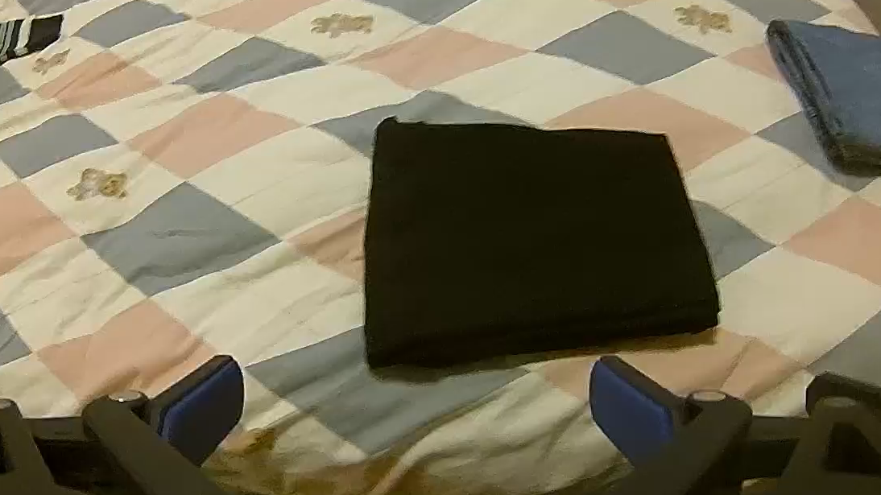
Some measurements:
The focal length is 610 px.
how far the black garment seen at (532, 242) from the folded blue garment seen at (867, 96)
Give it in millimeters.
471 millimeters
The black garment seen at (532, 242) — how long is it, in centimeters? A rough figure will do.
29 centimeters
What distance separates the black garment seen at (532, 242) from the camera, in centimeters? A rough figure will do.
50 centimeters
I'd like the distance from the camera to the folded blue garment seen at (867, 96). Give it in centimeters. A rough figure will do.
56 centimeters
